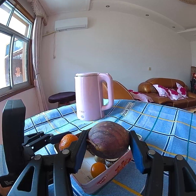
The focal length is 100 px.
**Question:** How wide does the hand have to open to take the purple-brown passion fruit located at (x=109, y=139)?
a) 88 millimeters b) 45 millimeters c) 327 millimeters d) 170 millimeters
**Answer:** b

